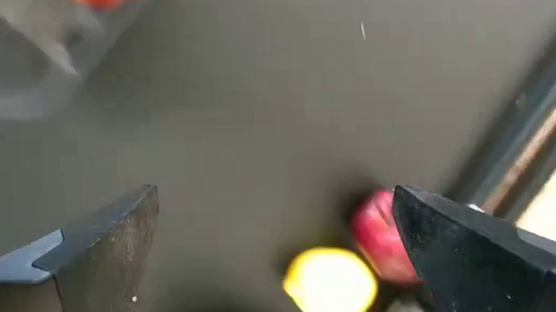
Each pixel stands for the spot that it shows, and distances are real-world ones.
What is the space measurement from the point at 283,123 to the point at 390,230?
0.435ft

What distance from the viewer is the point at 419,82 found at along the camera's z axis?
314 mm

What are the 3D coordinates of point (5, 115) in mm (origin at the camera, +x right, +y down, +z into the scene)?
(-177, -26, 211)

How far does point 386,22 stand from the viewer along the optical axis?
28.4cm

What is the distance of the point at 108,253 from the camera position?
73mm

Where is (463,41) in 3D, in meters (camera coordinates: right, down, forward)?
(0.163, -0.101, 0.315)

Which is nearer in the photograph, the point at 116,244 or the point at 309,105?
the point at 116,244

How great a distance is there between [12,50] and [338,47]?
22.4 cm

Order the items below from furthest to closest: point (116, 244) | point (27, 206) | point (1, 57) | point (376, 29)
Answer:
1. point (376, 29)
2. point (27, 206)
3. point (1, 57)
4. point (116, 244)

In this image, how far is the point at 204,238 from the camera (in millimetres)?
290

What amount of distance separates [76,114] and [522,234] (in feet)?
0.81

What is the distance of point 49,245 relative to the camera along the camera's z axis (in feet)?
0.21

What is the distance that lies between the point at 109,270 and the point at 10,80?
202 millimetres

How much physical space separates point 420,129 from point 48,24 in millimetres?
307

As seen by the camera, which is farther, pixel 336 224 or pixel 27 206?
pixel 336 224

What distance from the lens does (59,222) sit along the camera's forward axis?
24.5cm

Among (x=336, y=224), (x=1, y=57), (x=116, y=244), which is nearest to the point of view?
(x=116, y=244)

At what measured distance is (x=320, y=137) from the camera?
0.30 metres

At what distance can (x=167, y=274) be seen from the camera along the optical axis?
0.950 feet

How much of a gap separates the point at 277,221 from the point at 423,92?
174 mm

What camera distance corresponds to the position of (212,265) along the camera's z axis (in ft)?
0.99

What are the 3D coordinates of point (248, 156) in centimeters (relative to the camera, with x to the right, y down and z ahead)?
(-2.4, 0.0, 27.9)
